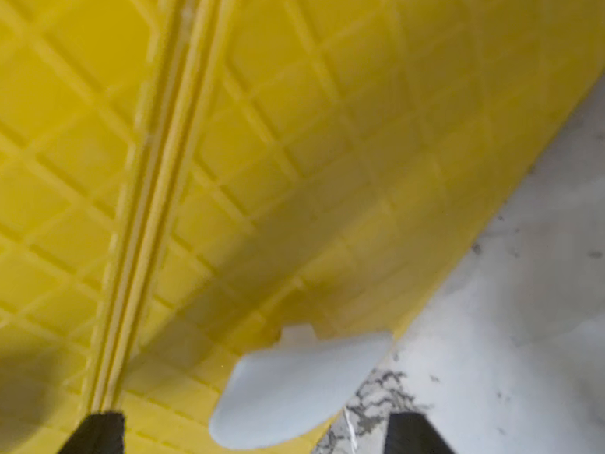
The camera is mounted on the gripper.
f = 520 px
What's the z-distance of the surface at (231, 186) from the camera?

Looks like 69 mm.

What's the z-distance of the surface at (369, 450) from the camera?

Looks like 157 mm.

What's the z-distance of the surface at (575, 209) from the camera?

Looks like 103 mm.

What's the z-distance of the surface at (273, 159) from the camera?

Looks like 69 mm.

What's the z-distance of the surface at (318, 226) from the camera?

Looks like 85 mm.

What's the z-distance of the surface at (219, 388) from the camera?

Looks like 112 mm.

